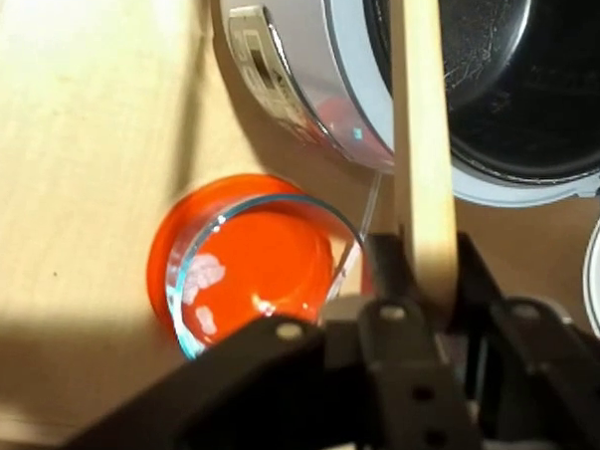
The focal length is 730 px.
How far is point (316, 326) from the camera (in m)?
0.123
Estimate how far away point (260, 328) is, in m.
0.120
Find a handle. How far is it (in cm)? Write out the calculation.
Location: (422, 60)
Endpoints: (392, 78), (443, 74)
Span in pixels = √((443 − 392)² + (78 − 74)²) = 51 px
Physical span ≈ 1.2 cm
Depth = focal length × physical span / span in pixels = 730 × 1.2 / 51 = 17.2 cm
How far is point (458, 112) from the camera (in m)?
0.553
